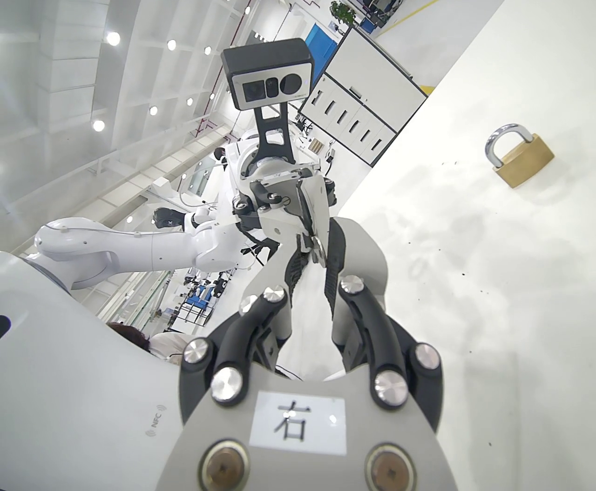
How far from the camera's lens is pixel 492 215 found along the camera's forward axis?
228 mm

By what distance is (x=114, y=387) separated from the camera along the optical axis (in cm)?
28.2

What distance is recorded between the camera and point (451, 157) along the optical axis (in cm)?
32.0

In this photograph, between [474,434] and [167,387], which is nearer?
[474,434]

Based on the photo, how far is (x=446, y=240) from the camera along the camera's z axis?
266 mm

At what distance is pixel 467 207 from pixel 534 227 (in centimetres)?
7.9

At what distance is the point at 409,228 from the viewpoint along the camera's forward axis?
0.33 m

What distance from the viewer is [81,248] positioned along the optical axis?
39.4cm

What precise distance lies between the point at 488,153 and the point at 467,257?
0.342 feet

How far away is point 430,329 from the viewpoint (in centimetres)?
23.2

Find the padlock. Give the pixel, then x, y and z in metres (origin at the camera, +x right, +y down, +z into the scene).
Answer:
(518, 155), at (0.197, -0.073, 0.199)

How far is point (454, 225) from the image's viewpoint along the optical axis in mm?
265

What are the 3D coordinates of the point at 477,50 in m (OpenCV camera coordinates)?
(0.304, -0.327, 0.372)

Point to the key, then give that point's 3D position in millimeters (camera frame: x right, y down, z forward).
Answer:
(319, 249), at (10, 11, 153)

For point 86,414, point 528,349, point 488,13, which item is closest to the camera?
point 528,349

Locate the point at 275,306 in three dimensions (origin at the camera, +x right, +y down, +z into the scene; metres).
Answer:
(-0.011, 0.027, 0.083)

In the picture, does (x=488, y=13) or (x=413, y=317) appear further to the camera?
(x=488, y=13)

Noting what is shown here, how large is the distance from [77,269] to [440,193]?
0.65m

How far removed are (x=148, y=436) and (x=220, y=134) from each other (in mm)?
6717
